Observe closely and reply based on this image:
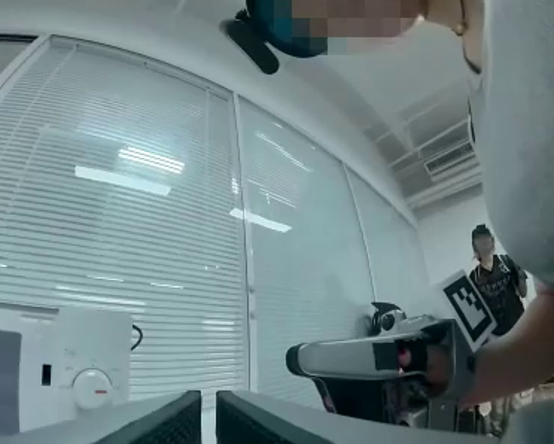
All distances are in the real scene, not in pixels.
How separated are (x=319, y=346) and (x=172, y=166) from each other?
85.5 cm

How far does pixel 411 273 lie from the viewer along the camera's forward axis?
2375 millimetres

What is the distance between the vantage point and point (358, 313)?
4.190ft

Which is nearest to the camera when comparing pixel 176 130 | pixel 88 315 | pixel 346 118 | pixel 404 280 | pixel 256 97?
pixel 88 315

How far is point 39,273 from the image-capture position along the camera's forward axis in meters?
0.360

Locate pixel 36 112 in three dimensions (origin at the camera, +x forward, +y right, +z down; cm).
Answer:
(52.7, -81.0, -48.4)

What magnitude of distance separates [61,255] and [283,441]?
2.230ft

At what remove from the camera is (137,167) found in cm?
71.3

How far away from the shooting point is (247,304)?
0.763m

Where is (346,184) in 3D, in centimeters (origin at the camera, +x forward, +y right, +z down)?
(190.4, 55.3, -30.9)

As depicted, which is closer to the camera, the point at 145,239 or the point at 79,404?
the point at 79,404

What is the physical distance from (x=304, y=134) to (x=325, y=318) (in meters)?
1.308

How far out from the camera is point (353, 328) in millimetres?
1191

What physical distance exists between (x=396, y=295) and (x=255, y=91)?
1887 mm

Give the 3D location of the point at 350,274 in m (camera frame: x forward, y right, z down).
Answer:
(1.369, 0.452, 0.301)

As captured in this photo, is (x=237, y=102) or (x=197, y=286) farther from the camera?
(x=237, y=102)

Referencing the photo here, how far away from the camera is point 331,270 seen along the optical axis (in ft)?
4.044

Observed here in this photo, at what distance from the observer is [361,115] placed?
9.536ft

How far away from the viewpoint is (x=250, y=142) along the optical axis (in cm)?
123.7

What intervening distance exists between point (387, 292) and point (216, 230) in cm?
149.6

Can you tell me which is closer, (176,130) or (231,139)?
(176,130)

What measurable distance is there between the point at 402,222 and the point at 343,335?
7.075ft

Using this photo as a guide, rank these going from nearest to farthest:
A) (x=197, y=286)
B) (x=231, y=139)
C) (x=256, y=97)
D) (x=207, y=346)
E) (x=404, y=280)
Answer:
(x=207, y=346)
(x=197, y=286)
(x=231, y=139)
(x=256, y=97)
(x=404, y=280)
